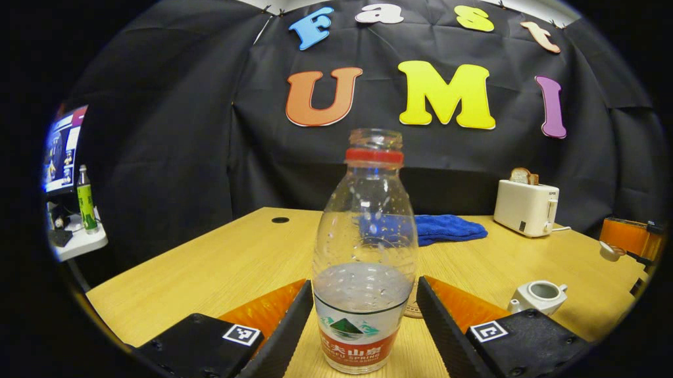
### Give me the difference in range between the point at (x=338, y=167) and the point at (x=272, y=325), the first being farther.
around 591 millimeters

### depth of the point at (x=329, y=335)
around 106 millimeters

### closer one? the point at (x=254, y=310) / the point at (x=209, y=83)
the point at (x=254, y=310)

